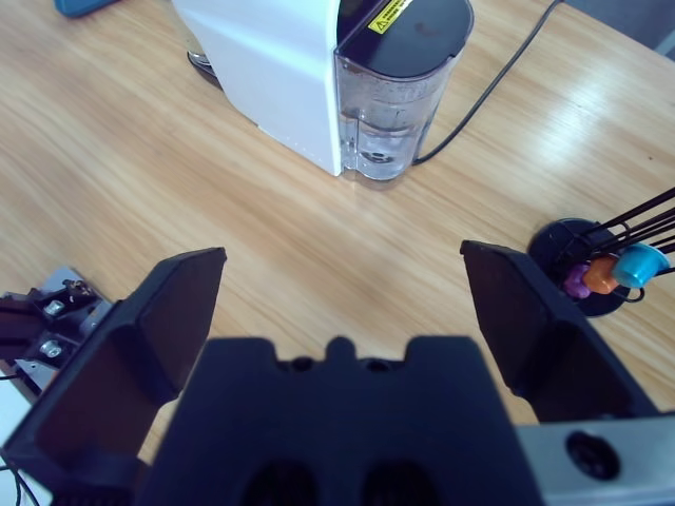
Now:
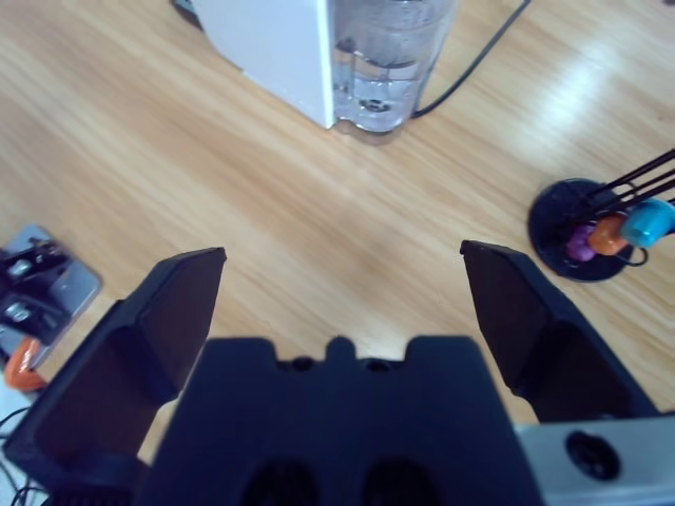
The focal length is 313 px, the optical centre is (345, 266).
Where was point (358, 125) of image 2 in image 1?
[363, 174]
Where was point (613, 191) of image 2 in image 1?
[608, 231]
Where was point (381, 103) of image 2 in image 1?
[384, 156]
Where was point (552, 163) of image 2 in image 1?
[546, 204]
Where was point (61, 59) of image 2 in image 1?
[94, 114]
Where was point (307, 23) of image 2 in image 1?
[318, 95]
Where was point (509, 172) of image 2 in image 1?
[506, 212]
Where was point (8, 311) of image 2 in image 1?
[43, 348]
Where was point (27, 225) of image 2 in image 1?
[61, 267]
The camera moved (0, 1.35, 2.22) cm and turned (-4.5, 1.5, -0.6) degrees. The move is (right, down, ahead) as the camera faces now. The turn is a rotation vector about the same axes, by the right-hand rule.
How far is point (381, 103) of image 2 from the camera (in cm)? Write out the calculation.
Same point in image 1: (384, 156)
Lens distortion: small
Without the rotation = (384, 156) rotated by (4.5, -1.5, 0.6) degrees = (378, 128)
Disparity in y = 128 - 103 = 25 px
Pixels from centre = 128 - 266 = -138 px
Depth = (focal length * move down - pixels from centre * move ahead) / disparity = (313 * 1.35 - (-138) * 2.22) / 25 = (422.55 - (-306.36)) / 25 = 728.91 / 25 = 29.2 cm
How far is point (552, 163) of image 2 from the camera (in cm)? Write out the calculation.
Same point in image 1: (546, 204)
Lens distortion: small
Without the rotation = (546, 204) rotated by (4.5, -1.5, 0.6) degrees = (539, 181)
Disparity in y = 181 - 163 = 18 px
Pixels from centre = 181 - 266 = -85 px
Depth = (focal length * move down - pixels from centre * move ahead) / disparity = (313 * 1.35 - (-85) * 2.22) / 18 = (422.55 - (-188.7)) / 18 = 611.25 / 18 = 34.0 cm
